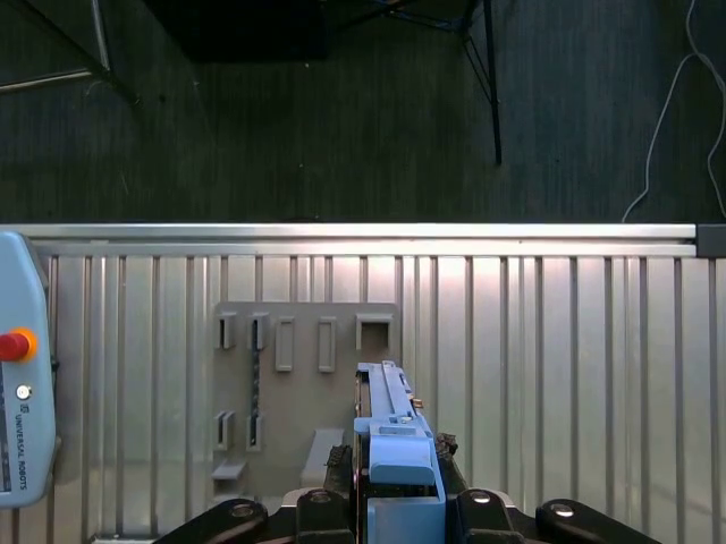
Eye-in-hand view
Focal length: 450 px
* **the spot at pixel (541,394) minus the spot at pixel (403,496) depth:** 380 millimeters.
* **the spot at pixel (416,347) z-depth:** 507 millimeters.
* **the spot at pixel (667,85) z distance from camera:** 1348 millimeters.
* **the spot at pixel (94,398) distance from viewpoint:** 507 millimeters.
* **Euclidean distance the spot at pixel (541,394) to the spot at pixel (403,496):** 431 millimeters.
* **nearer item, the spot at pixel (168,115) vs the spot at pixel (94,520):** The spot at pixel (94,520).
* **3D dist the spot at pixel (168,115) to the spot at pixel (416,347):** 1194 millimeters.
